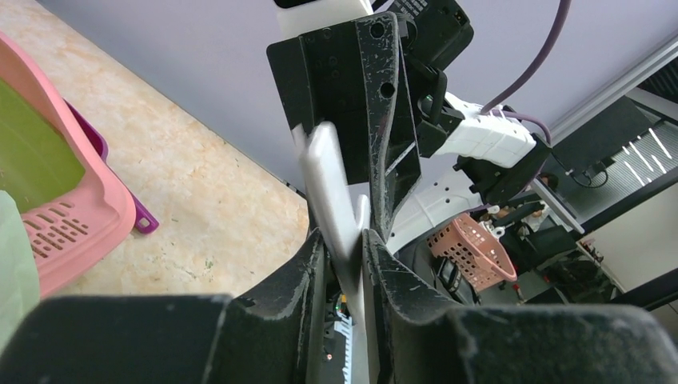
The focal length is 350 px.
Along the gripper's pointing direction, how far is the fingertip plane from the litter box at (73,200) (inches)? Answer in JSON.
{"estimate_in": 5.3}
What is the current distance between the fingertips and the light green bag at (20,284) (inches)? Answer in JSON.
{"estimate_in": 9.7}
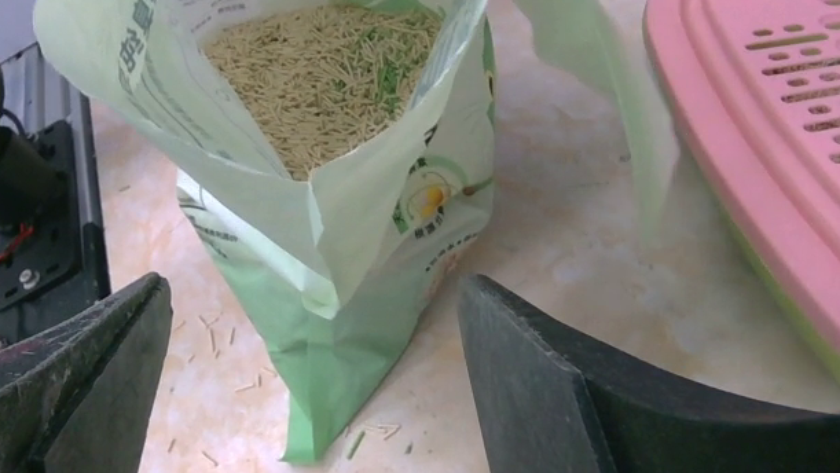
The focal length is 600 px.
Along the gripper's pointing direction, how far is the fingertip plane from the litter box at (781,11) (inches)? Answer in JSON.
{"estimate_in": 4.3}
